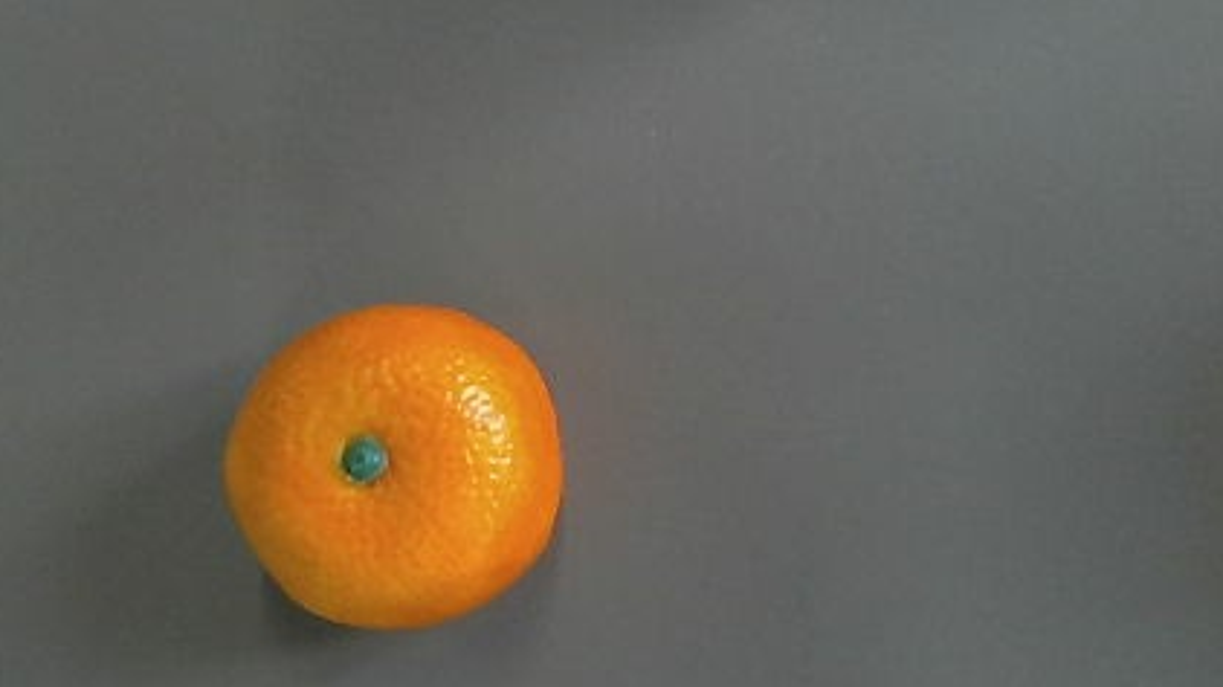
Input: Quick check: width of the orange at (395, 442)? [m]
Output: 0.071 meters
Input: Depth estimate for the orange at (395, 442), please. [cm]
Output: 27.8 centimeters
